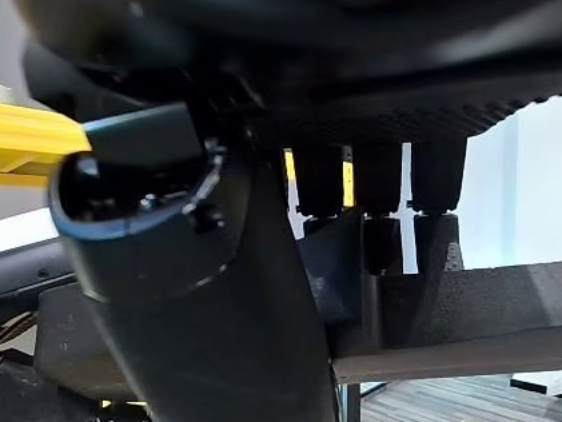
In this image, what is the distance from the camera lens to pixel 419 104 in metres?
0.061

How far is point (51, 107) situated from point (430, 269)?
0.080m

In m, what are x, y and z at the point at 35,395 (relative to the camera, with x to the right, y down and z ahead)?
(-0.114, 0.087, 0.196)

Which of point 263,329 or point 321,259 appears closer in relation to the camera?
point 263,329

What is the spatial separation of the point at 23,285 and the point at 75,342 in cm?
4.3

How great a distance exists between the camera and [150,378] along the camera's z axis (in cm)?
6.8

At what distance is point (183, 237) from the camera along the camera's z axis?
59 millimetres

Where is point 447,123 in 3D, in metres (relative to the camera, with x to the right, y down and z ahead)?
(0.029, -0.016, 0.070)

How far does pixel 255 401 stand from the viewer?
0.228 feet

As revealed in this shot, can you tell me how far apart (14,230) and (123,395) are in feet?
0.323

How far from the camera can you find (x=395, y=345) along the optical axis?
0.081 metres

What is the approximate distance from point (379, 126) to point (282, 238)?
0.026m

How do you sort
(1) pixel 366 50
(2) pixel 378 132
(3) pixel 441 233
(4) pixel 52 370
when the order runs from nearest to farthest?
(1) pixel 366 50 < (2) pixel 378 132 < (3) pixel 441 233 < (4) pixel 52 370

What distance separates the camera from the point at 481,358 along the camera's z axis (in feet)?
0.290

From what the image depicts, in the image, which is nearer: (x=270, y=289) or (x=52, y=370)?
(x=270, y=289)

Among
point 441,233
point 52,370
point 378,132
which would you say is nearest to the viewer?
point 378,132

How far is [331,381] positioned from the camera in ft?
0.254

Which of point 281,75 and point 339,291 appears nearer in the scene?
point 281,75

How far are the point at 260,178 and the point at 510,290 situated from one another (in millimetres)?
71

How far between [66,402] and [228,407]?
0.543 ft

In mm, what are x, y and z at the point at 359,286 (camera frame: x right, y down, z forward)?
(17, 16, 82)

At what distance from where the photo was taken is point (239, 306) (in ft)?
0.210

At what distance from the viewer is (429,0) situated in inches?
1.89
